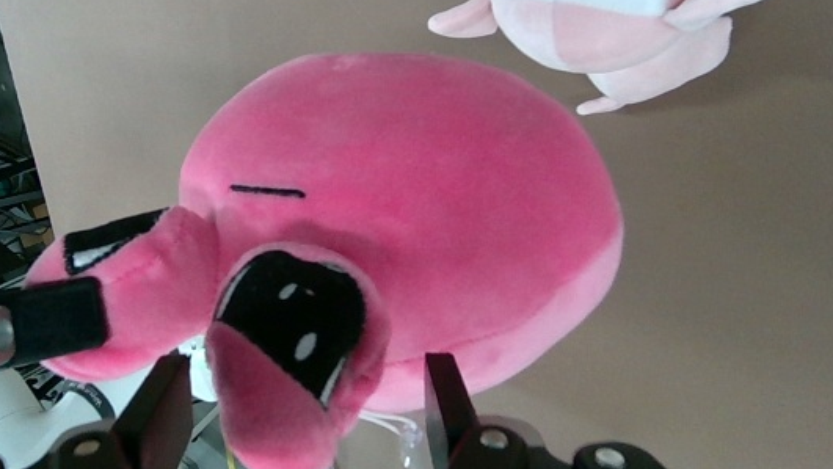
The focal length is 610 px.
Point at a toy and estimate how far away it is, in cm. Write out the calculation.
Pixel: (468, 187)
Edge pixels: (195, 142), (483, 388)
Apparent size = √((483 - 195)² + (388 - 142)²) = 379 px
Real size ≈ 12.2 cm
Depth = focal length × real size / apparent size = 610 × 12.2 / 379 = 19.6 cm
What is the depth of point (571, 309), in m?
0.193
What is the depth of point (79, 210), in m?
1.291
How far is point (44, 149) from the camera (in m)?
1.317
